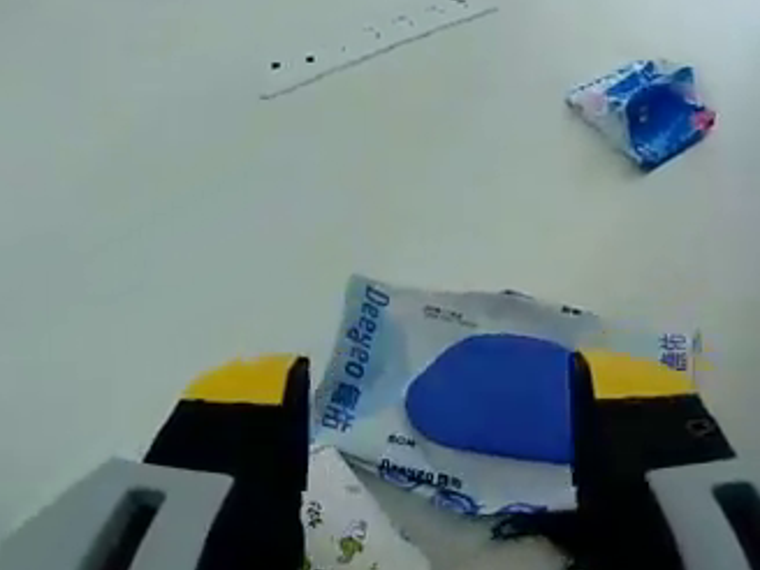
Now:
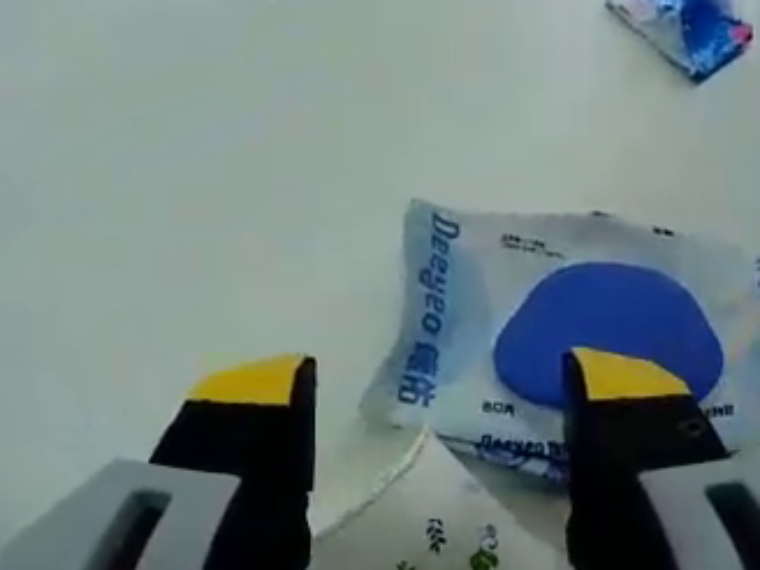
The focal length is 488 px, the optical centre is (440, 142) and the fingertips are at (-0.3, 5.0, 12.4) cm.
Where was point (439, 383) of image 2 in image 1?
[356, 416]
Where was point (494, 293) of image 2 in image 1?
[412, 351]
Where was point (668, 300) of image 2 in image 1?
[563, 370]
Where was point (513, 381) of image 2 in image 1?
[418, 421]
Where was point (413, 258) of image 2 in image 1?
[346, 318]
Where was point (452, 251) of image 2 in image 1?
[381, 316]
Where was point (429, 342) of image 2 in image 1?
[352, 383]
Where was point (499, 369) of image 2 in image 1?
[408, 411]
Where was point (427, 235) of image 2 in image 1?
[359, 302]
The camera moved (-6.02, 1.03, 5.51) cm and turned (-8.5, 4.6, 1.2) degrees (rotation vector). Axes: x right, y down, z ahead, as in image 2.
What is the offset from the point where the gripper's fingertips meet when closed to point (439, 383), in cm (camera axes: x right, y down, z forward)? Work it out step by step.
Match in image 1: (356, 416)
Lens distortion: too large to triangulate
Estimated depth: about 18.6 cm
Right of the camera: about 0.0 cm
Down from the camera: about 10.0 cm
From the fingertips = (right, down, depth) - fingertips = (0.0, 10.0, 18.6) - (-0.3, 5.0, 12.4) = (0.3, 5.0, 6.2) cm
Is that point where the fingertips would close? no
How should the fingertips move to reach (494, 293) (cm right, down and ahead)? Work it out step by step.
Match in image 1: (412, 351)
Lens distortion: small
With the camera's turn undone = (412, 351) rotated by (8.5, -4.6, -1.2) degrees = (378, 272)
Shift in x = 378 - 494 = -116 px
Pixels from centre = 378 - 440 = -62 px
Depth = (focal length * move right - pixels from centre * move ahead) / shift = (488 * (-6.02) - (-62) * 5.51) / (-116) = (-2937.76 - (-341.62)) / (-116) = -2596.14 / (-116) = 22.4 cm
Right of the camera: about 2.6 cm
Down from the camera: about 7.2 cm
From the fingertips = (right, down, depth) - fingertips = (2.6, 7.2, 22.4) - (-0.3, 5.0, 12.4) = (2.9, 2.2, 10.0) cm
Is that point where the fingertips would close? no
